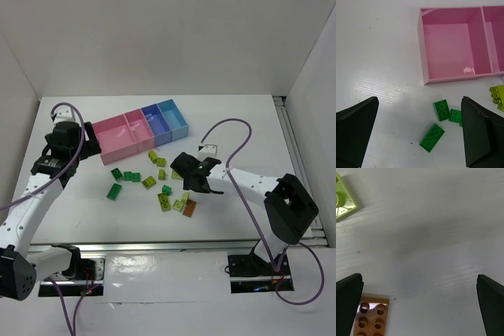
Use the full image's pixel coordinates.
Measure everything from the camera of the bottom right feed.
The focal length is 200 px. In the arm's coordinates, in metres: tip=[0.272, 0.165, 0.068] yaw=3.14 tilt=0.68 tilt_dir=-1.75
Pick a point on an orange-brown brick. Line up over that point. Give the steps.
Orange-brown brick: pixel (371, 326)
Going straight down, the gripper lands at: (413, 260)
Error right in the picture ~ -0.045 m
Error up in the picture ~ -0.067 m
Picture right, in the arm's axes = (cos(yaw), sin(yaw)) = (cos(3.14), sin(3.14)) = (-1.000, 0.002)
Picture up, in the arm's axes = (-sin(yaw), cos(yaw)) = (-0.002, -1.000)
Move = error right * picture right + error up * picture up = -0.045 * (-1.000, 0.002) + (-0.067) * (-0.002, -1.000) = (0.045, 0.067) m
Target = tip + move = (0.272, 0.165) + (0.045, 0.067) = (0.317, 0.232) m
Length of the move = sqrt(0.045**2 + 0.067**2) = 0.081 m
Lined up to begin with (within 0.02 m)? 0.081 >= 0.02, so no
